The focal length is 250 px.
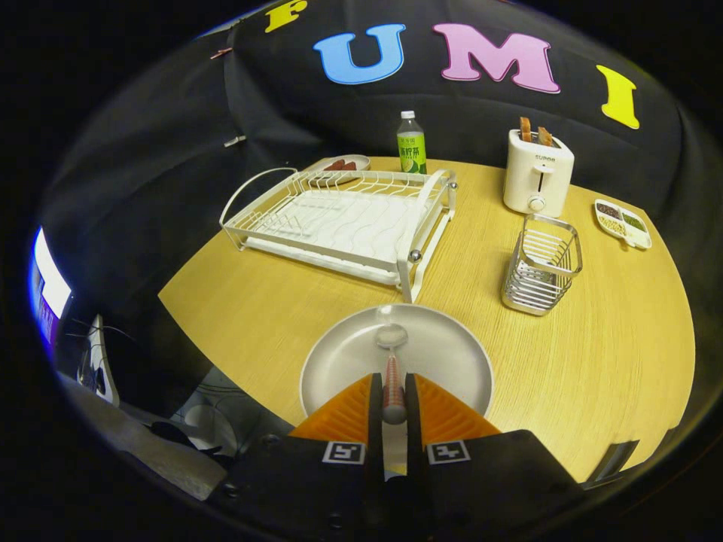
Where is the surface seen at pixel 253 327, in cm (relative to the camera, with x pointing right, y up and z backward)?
(-17.3, -9.8, -35.5)

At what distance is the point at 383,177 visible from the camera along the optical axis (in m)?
0.47

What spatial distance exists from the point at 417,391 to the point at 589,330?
27.3 cm

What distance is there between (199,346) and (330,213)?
1.321 ft

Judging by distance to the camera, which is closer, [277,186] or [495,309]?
[495,309]

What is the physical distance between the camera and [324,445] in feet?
0.21

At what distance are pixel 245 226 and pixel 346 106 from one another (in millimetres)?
608

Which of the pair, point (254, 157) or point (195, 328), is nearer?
point (195, 328)

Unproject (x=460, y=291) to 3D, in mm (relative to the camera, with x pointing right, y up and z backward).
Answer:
(133, -32, -313)

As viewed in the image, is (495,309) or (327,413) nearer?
(327,413)

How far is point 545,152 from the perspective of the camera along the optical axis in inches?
11.35

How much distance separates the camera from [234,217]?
1.572 feet

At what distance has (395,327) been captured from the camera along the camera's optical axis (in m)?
0.28

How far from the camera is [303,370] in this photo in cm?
24.0

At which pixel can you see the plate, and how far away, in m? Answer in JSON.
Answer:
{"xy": [360, 361], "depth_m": 0.261}

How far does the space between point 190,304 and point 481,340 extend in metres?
0.55

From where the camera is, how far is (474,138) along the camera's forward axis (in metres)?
0.61

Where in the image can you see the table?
(623,361)

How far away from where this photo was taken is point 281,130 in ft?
2.84

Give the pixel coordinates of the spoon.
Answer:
(392, 361)
